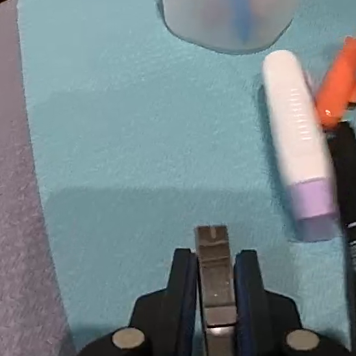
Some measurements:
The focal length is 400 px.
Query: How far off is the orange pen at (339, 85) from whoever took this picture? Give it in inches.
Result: 6.3
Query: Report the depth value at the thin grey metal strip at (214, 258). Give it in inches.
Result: 4.7
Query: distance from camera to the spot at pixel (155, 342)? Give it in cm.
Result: 8.2
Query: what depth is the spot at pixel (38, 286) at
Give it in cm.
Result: 13.0
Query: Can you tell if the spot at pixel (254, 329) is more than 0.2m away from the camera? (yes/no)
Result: no
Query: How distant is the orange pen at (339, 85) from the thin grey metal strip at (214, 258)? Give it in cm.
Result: 9.6
